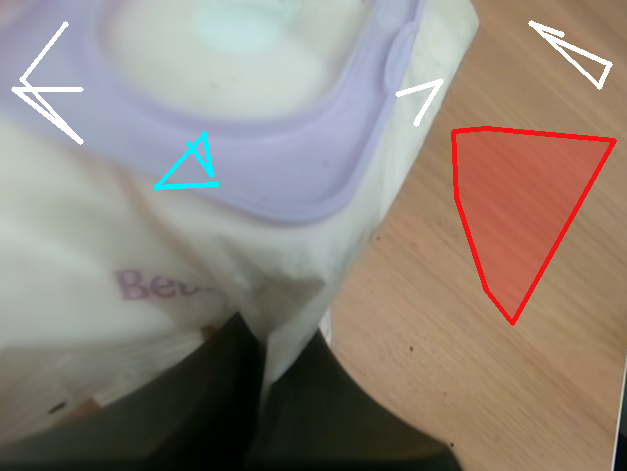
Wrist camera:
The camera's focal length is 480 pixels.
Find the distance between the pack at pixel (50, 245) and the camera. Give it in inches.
5.3 inches.
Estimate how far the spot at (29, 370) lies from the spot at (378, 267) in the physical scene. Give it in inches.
4.5 inches.
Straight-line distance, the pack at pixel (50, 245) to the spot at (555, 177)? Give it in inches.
9.8 inches.
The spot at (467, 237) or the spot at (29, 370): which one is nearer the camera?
The spot at (29, 370).
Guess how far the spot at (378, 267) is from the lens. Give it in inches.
7.0 inches.
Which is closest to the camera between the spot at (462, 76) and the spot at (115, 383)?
The spot at (115, 383).
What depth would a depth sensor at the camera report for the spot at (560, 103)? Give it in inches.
12.2 inches.
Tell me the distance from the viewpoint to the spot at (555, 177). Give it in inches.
10.4 inches.
